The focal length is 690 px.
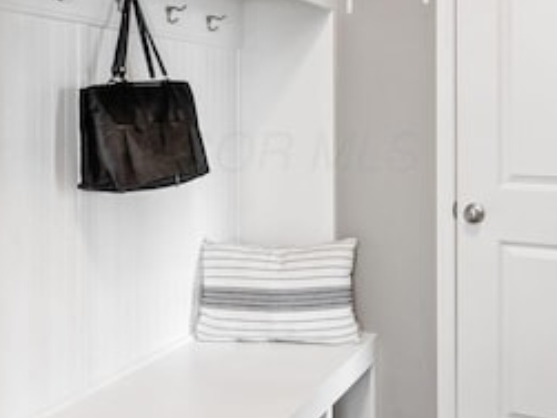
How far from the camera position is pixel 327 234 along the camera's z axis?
2.50 meters

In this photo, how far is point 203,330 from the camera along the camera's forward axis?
92.5 inches

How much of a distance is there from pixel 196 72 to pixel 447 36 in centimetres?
85

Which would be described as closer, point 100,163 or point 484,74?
point 100,163

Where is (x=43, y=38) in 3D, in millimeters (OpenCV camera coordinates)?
(-584, -423, 1672)

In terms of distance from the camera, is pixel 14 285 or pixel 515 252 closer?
pixel 14 285

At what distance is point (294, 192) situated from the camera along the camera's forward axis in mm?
2543

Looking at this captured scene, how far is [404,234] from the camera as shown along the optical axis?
7.95 feet

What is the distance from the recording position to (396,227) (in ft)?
7.99

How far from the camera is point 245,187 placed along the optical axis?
261 cm

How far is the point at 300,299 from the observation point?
2356 millimetres

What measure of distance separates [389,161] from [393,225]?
0.23 metres

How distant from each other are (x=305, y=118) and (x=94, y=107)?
983mm

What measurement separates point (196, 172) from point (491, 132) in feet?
3.21

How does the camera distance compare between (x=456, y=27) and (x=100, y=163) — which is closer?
(x=100, y=163)

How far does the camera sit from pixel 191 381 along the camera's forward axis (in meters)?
2.04

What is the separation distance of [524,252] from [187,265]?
1099 mm

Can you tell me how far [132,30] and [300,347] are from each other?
1.16 metres

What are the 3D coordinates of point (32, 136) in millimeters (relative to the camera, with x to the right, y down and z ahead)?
(-605, -180, 1676)

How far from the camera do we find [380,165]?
2.44 meters

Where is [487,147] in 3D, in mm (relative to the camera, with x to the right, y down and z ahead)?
(682, -203, 2232)
